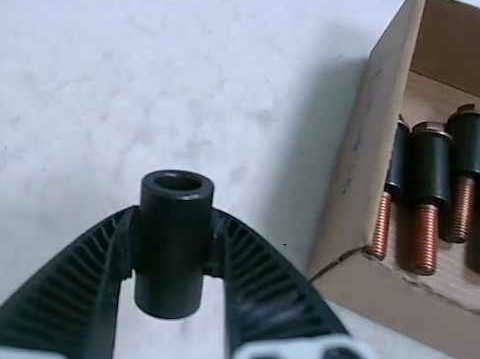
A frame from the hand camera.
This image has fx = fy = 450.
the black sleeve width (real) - 1.9 cm
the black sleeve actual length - 4.2 cm
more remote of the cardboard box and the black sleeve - the cardboard box
